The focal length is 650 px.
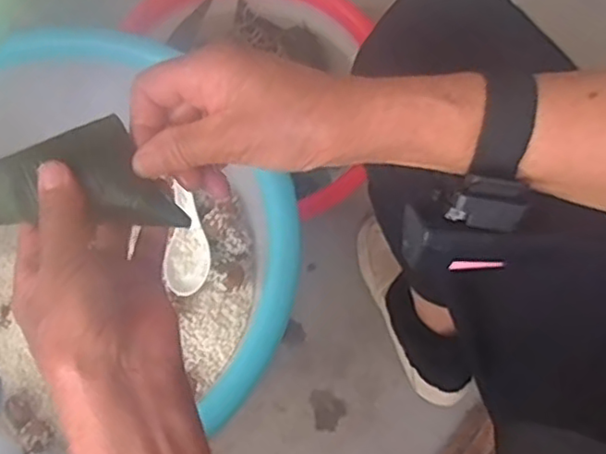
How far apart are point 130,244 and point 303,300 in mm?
521

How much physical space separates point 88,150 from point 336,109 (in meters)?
0.124

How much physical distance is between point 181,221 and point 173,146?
0.039 m

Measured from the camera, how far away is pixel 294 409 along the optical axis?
2.599 feet

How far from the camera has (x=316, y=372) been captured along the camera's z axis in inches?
31.87

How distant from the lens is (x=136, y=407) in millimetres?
266

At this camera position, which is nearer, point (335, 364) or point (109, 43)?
point (109, 43)

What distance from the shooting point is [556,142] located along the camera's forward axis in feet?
0.977

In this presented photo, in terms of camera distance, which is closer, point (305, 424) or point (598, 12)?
point (305, 424)

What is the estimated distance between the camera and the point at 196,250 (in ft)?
1.695

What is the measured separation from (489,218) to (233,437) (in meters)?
0.571

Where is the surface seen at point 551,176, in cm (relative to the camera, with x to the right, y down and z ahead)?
(11.2, -2.3, 31.0)

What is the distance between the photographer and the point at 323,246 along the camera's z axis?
0.859m

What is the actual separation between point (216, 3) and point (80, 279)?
69.6cm

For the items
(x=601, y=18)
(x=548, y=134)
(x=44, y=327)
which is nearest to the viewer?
(x=44, y=327)

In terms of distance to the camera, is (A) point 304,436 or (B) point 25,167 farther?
(A) point 304,436

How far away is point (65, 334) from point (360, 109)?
164 mm

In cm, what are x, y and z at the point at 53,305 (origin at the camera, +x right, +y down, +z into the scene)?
(-10.9, 3.5, 27.3)

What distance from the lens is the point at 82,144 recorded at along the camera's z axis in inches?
12.38

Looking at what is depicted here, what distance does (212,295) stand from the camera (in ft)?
1.661

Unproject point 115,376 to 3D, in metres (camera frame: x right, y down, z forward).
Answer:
(-0.079, 0.063, 0.267)

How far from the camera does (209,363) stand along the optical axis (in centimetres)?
47.5

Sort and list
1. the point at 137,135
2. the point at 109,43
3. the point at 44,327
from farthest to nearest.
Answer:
the point at 109,43
the point at 137,135
the point at 44,327
